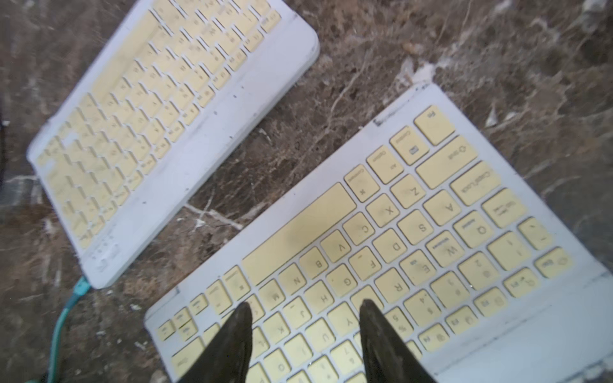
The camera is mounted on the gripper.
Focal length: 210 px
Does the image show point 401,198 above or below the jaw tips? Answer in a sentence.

Point 401,198 appears above the jaw tips in the image.

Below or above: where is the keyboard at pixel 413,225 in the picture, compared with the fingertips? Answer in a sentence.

The keyboard at pixel 413,225 appears above the fingertips in the picture.

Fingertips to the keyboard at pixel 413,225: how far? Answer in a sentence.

Right now, the keyboard at pixel 413,225 is 7.2 centimetres from the gripper tips.

